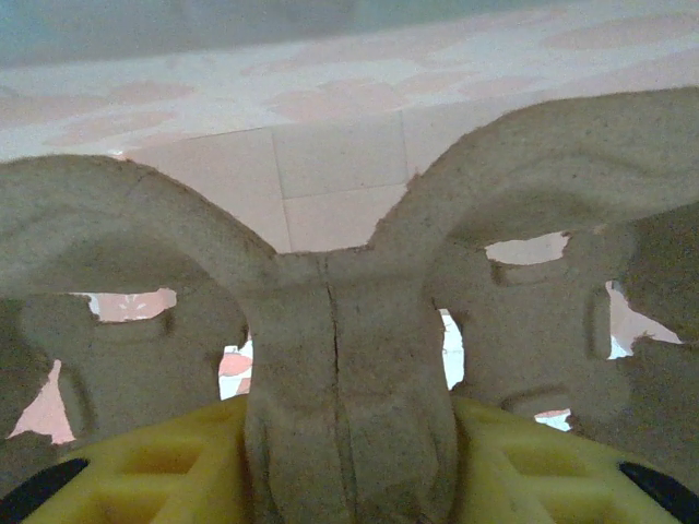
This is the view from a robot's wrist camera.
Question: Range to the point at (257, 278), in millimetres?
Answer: 65mm

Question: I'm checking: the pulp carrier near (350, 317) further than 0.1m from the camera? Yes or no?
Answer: no

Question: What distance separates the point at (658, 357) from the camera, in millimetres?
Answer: 100mm

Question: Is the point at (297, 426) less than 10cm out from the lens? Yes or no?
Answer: yes

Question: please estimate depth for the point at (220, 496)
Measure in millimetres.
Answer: 62mm

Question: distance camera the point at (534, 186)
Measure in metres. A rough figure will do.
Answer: 0.07m

